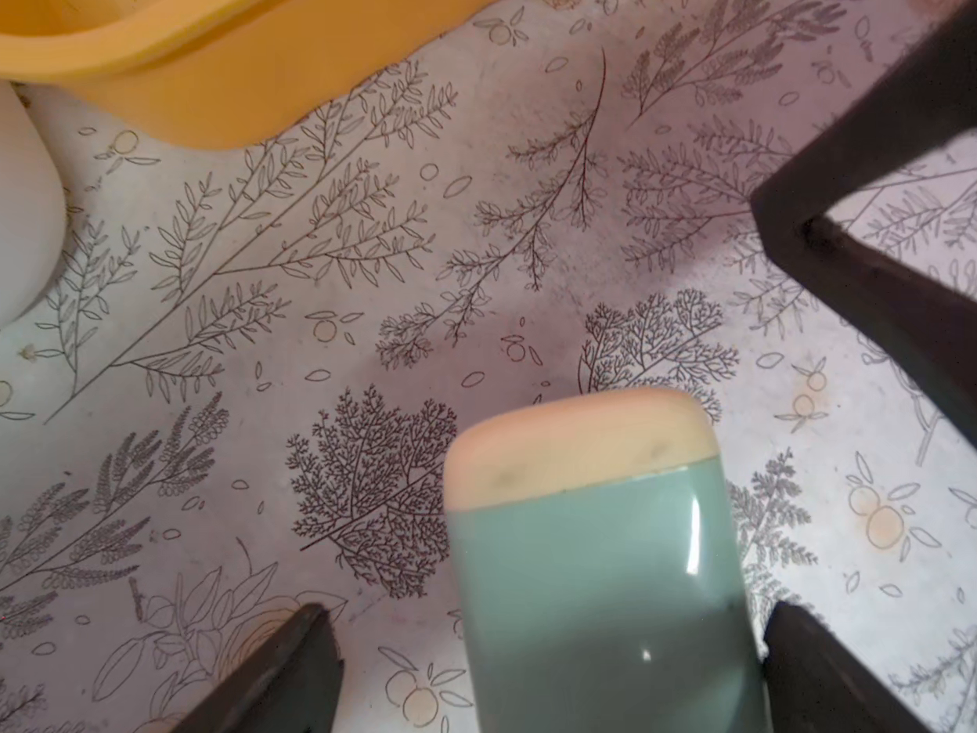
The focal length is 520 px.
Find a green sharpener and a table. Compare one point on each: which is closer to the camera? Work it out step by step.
Green sharpener: at (597, 593), depth ≈ 8.2 cm
Table: at (556, 204), depth ≈ 17.7 cm
Depths: 8.2 < 17.7
Closer: green sharpener
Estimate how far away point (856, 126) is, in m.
0.073
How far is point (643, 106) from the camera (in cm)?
18.2
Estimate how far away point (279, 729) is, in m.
0.075
